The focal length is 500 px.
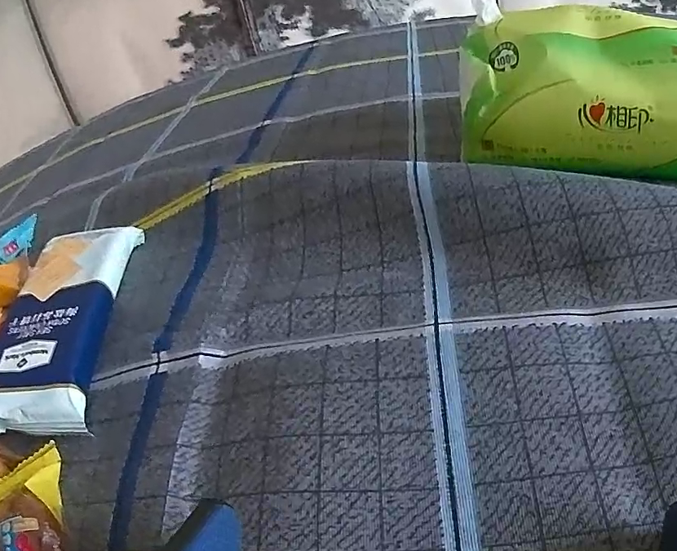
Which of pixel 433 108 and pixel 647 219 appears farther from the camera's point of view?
pixel 433 108

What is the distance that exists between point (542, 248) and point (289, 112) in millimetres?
239

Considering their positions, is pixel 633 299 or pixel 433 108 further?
pixel 433 108

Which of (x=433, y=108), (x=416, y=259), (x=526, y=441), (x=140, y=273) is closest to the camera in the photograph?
(x=526, y=441)

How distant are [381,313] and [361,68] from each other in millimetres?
296

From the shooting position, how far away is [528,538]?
9.8 centimetres

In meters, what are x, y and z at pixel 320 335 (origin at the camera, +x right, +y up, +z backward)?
(-0.006, -0.019, -0.166)

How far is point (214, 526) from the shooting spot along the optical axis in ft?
0.325

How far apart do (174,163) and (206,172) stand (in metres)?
0.082

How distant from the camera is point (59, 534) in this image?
0.425ft

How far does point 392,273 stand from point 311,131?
6.35 inches

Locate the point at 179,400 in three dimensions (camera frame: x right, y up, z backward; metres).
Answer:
(-0.055, -0.040, -0.162)

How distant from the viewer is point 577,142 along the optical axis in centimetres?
19.0

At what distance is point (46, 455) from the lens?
143 millimetres

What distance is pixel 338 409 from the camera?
14.1 centimetres

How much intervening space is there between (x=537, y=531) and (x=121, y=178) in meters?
0.356

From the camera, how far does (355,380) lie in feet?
0.485

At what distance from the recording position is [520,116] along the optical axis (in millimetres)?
194

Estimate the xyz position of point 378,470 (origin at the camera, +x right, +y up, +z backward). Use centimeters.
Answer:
(0.9, -5.0, -12.3)

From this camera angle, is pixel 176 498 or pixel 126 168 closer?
pixel 176 498

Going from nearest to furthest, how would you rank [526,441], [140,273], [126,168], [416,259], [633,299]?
[526,441]
[633,299]
[416,259]
[140,273]
[126,168]

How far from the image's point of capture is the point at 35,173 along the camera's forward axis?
48.5cm

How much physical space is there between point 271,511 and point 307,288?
3.38 inches
